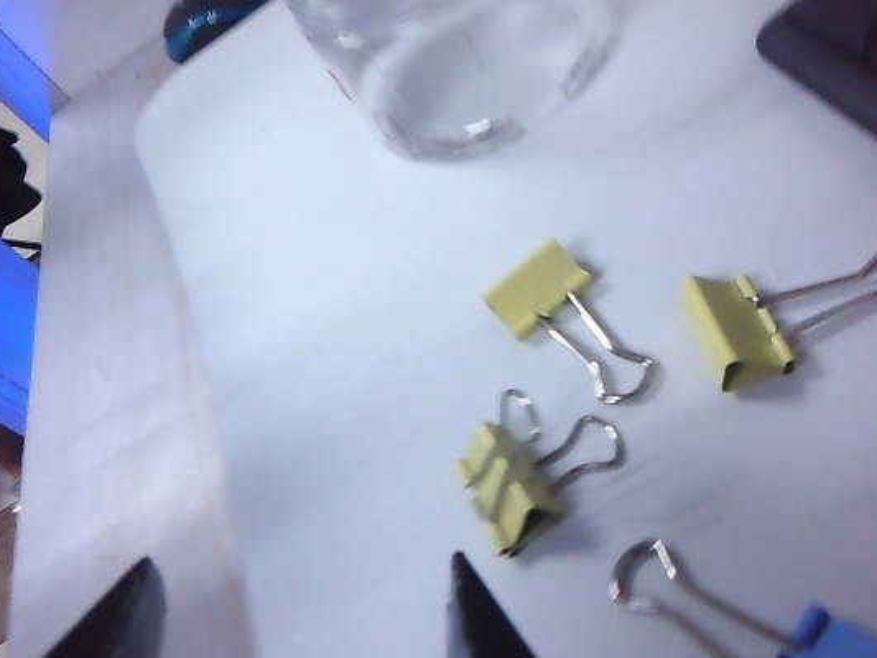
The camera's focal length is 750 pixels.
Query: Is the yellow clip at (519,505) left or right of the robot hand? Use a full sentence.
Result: For alignment with the yellow clip at (519,505), the direction of travel is right.
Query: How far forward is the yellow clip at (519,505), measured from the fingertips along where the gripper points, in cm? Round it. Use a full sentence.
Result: Along the tool axis, the yellow clip at (519,505) sits beyond the tool tip by 5 cm.
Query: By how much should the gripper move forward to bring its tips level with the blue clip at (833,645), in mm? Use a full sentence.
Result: Along where the gripper points, the separation between its tips and the blue clip at (833,645) is 13 mm.
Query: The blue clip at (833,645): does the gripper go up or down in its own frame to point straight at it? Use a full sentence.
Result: In the gripper frame, the vertical direction toward the blue clip at (833,645) is down.
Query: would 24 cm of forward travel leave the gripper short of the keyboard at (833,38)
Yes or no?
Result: no
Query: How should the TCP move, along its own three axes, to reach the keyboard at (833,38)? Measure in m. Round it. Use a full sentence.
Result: In the end effector's own frame, reaching the keyboard at (833,38) takes a move of 0.12 m right, 0.03 m up and 0.13 m forward.
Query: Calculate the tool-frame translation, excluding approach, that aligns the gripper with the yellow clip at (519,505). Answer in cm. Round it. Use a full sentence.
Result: In the gripper's frame, pointing the fingers straight at the yellow clip at (519,505) calls for a shift of 4 cm right and 5 cm down.
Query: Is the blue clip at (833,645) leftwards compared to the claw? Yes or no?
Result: no
